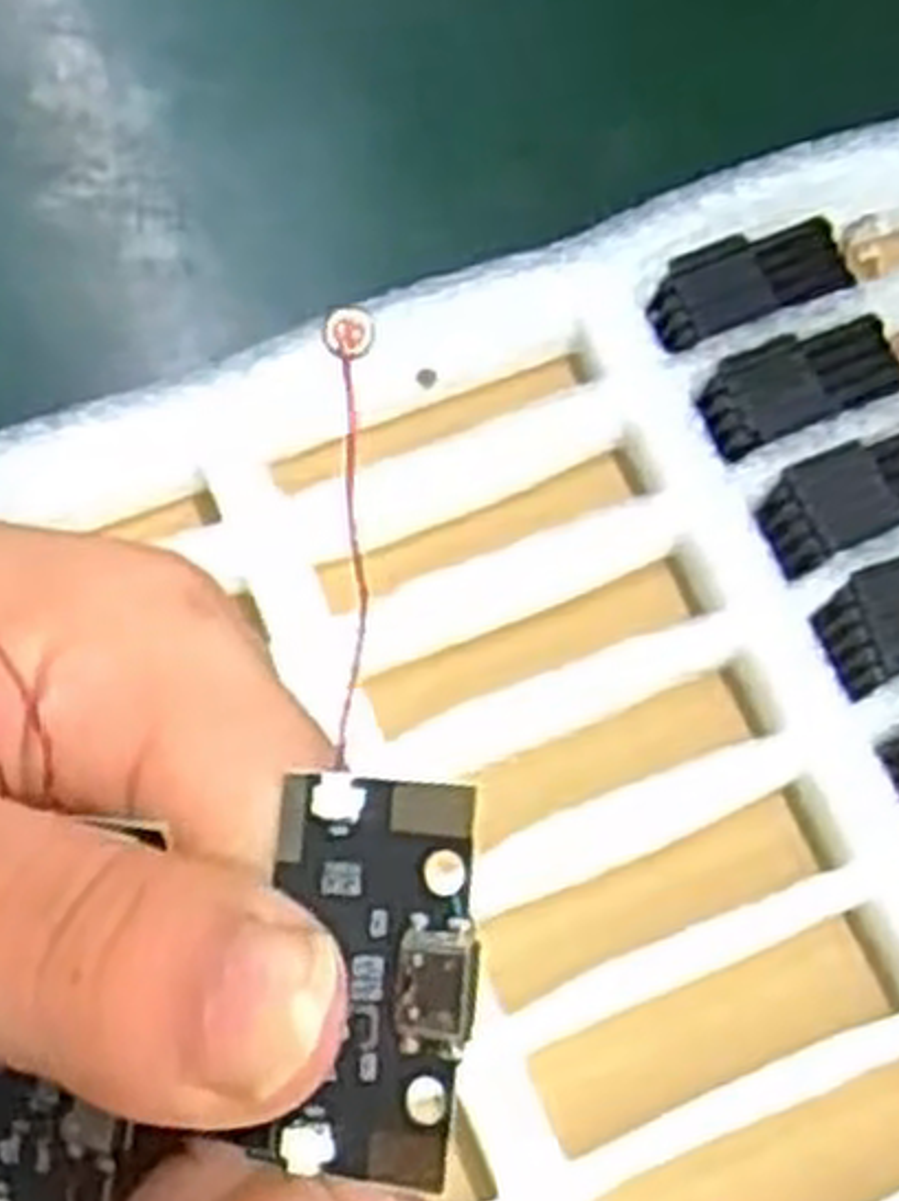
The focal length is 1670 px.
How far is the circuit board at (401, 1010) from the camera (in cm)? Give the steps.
Opposite edges: (380, 779), (380, 1184)
True size ≈ 3.6 cm
Apparent size = 1184 - 779 = 405 px
Distance = focal length · true size / apparent size = 1670 · 3.6 / 405 = 14.8 cm
